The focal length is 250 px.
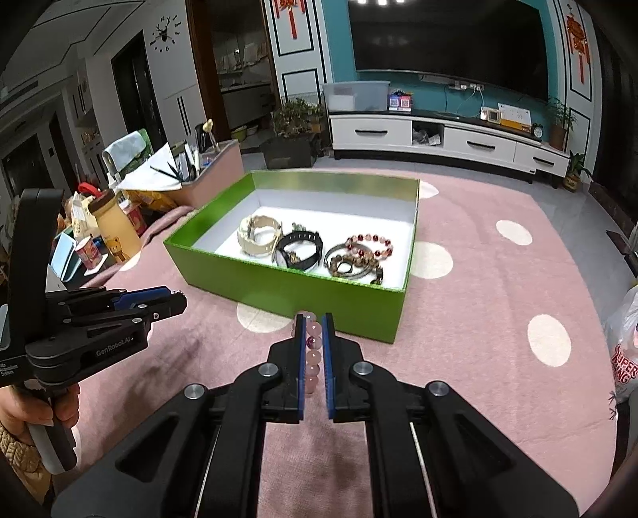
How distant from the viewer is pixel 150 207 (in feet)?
1.506

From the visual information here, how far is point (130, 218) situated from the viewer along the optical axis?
421 millimetres

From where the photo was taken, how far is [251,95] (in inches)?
113.96

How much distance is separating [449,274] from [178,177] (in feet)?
1.710

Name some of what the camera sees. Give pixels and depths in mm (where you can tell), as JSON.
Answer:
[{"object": "black watch", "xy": [299, 251]}, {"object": "pink bead bracelet", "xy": [314, 351]}, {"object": "box", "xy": [287, 289], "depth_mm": 211}, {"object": "beige watch", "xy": [257, 235]}]

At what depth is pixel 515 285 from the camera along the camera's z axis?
228 mm

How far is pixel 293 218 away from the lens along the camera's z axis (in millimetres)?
394

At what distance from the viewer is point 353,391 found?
67 millimetres

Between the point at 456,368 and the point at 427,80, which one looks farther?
the point at 427,80

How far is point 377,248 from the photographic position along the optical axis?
0.313m

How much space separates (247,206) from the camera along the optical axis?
1.320 feet

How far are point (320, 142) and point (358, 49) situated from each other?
87.4cm

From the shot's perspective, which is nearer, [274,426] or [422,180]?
[274,426]

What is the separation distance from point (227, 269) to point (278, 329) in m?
0.079

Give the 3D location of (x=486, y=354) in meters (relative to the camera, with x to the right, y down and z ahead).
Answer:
(0.162, 0.091, 0.178)

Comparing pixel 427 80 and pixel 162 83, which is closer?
pixel 427 80

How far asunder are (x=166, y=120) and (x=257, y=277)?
326.7 centimetres

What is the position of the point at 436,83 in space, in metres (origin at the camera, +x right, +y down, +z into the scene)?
(0.950, -1.376, 1.386)
